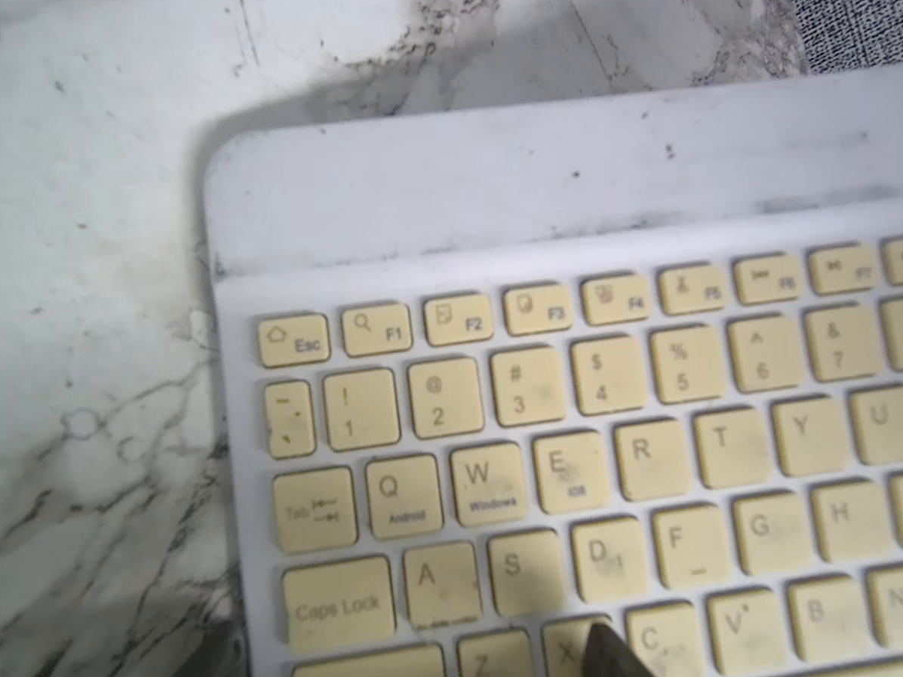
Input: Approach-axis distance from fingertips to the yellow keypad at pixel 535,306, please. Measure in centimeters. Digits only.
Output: 2.8
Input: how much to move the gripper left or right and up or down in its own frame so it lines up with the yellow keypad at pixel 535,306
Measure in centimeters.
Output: right 2.6, up 5.3
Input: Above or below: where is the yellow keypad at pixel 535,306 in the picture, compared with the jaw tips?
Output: above
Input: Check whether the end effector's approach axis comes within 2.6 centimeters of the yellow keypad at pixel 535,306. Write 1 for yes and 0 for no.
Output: 0
